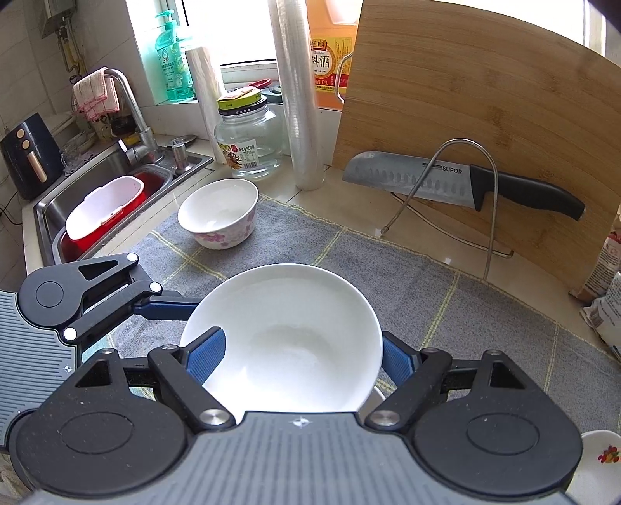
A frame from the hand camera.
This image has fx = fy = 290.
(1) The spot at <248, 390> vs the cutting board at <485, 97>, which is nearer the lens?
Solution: Looks like the spot at <248, 390>.
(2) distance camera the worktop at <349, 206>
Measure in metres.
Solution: The worktop at <349, 206> sits about 0.408 metres away.
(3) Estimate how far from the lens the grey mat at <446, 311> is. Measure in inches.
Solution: Depth: 10.8 inches.
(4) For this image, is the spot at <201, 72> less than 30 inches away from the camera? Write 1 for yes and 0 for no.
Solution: 1
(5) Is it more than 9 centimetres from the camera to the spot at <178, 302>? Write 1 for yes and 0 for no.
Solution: 1
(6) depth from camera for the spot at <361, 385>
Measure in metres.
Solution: Its depth is about 0.118 metres.
